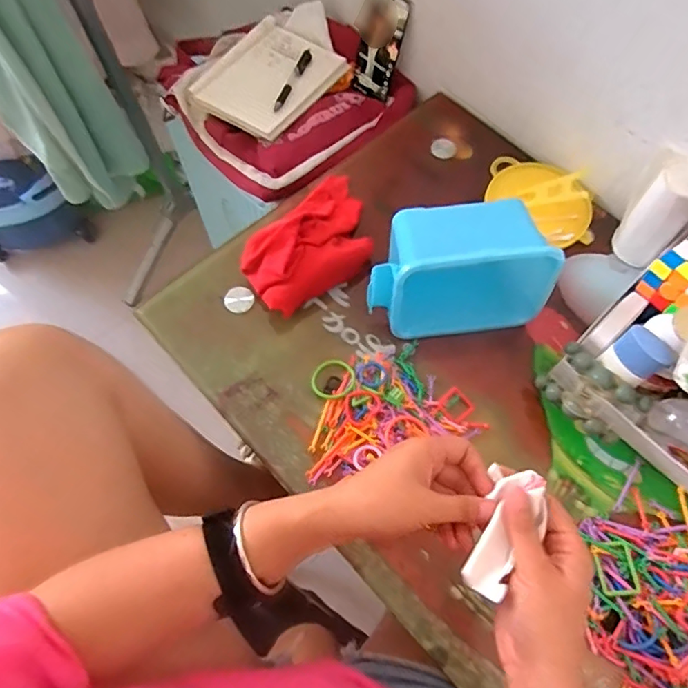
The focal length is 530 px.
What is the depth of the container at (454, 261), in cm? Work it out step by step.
Edges: (370, 276), (565, 259)
Real size: about 21.7 cm
Size in pixels = sqrt((565 - 370)^2 + (276 - 259)^2) = 196 px
Depth = focal length * real size / size in pixels = 530 * 21.7 / 196 = 58.7 cm
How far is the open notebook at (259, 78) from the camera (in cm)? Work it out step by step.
Edges: (189, 93), (348, 65)
Real size: about 24.6 cm
Size in pixels = sqrt((348 - 189)^2 + (93 - 65)^2) = 161 px
Depth = focal length * real size / size in pixels = 530 * 24.6 / 161 = 81.0 cm
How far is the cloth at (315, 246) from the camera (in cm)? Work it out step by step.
Edges: (251, 287), (361, 202)
Real size: about 16.6 cm
Size in pixels = sqrt((361 - 251)^2 + (287 - 202)^2) = 139 px
Depth = focal length * real size / size in pixels = 530 * 16.6 / 139 = 63.3 cm
